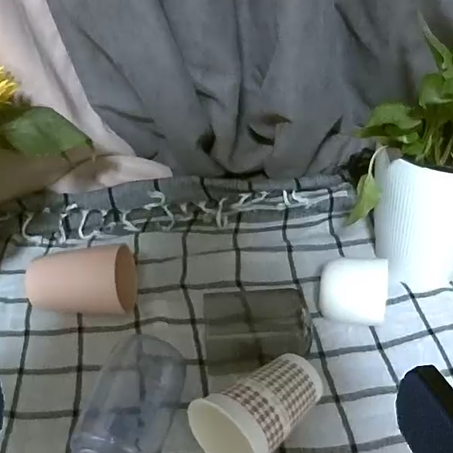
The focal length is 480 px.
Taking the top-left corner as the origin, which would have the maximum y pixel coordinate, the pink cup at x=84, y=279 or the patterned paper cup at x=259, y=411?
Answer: the patterned paper cup
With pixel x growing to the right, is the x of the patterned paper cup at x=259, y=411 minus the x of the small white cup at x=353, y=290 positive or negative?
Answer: negative
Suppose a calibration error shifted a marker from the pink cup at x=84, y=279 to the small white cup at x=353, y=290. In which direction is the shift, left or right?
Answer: right
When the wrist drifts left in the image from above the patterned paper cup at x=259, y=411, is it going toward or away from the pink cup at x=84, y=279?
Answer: toward
